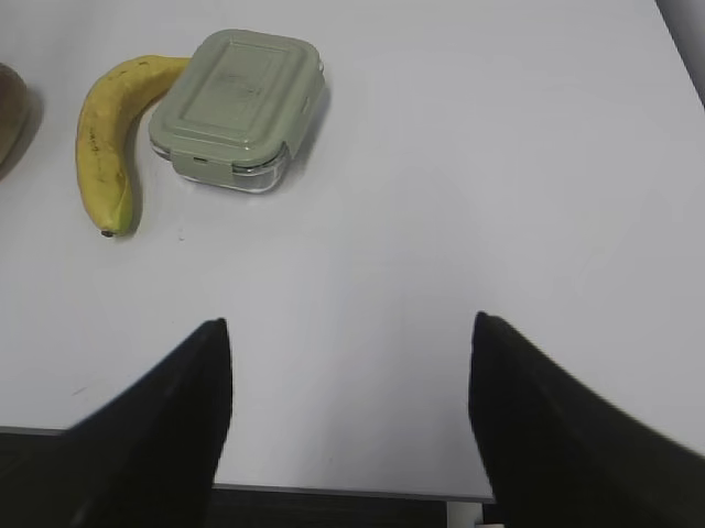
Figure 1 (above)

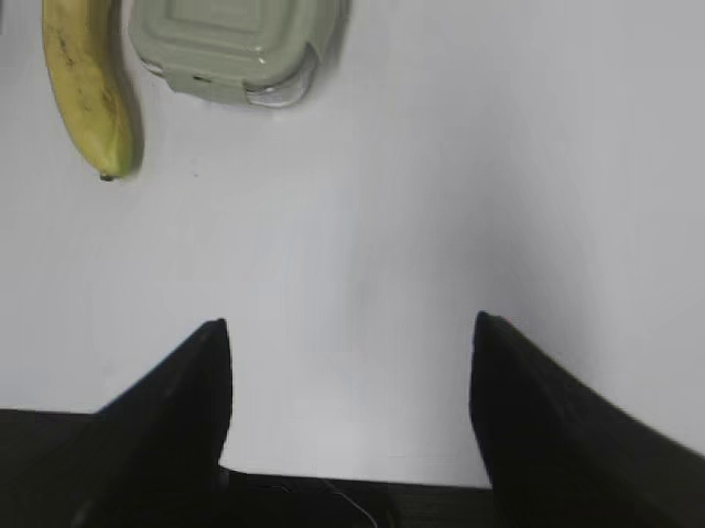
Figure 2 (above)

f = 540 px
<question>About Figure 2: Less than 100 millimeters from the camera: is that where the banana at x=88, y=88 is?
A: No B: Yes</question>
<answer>A: No</answer>
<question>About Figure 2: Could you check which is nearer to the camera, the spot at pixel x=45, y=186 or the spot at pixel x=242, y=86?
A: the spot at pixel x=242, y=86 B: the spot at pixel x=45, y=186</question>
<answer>A: the spot at pixel x=242, y=86</answer>
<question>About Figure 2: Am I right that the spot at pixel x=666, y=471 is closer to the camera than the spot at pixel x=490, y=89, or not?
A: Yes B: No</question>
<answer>A: Yes</answer>
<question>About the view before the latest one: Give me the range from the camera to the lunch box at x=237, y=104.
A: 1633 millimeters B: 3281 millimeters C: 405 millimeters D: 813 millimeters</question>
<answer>C: 405 millimeters</answer>
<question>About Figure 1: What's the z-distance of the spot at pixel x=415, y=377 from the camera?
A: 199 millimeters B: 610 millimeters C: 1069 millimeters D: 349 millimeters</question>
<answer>D: 349 millimeters</answer>
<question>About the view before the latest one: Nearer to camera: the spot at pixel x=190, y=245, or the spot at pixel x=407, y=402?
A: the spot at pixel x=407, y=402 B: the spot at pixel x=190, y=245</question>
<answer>A: the spot at pixel x=407, y=402</answer>
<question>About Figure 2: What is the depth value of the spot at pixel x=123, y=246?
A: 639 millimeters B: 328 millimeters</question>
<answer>B: 328 millimeters</answer>
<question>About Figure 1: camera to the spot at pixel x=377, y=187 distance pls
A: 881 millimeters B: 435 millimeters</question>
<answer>B: 435 millimeters</answer>
